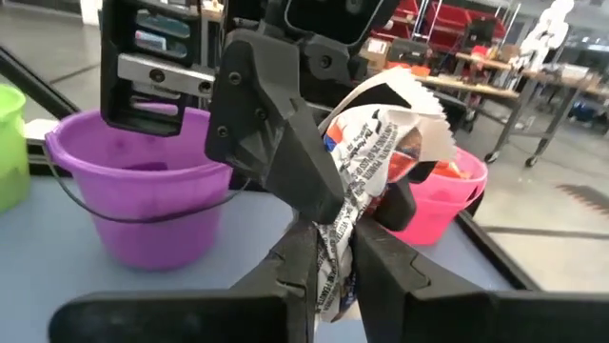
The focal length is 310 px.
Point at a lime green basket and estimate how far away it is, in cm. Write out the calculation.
Position in the image: (13, 146)
Edges: (15, 89), (15, 205)
Apparent span = 205 − 89 = 116 px
Actual span ≈ 13.5 cm
Depth = focal length × actual span / apparent span = 310 × 13.5 / 116 = 36.1 cm
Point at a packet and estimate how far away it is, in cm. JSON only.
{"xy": [383, 137], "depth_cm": 9.6}
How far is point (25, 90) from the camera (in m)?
0.365
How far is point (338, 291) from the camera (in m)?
0.095
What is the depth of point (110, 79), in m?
0.126
